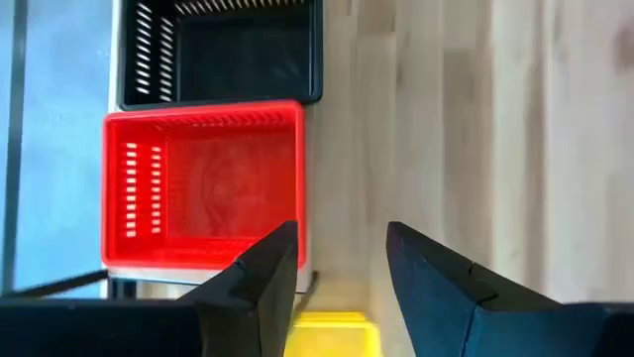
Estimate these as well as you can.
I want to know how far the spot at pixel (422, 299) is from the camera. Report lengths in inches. 3.1 inches.
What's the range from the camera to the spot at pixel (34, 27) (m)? 1.328 meters.
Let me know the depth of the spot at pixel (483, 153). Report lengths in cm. 29.6 centimeters.
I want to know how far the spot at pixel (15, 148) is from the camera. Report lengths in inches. 52.3 inches.
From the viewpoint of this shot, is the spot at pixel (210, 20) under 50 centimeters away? Yes.
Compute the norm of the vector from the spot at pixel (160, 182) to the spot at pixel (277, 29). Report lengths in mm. 191 millimeters.
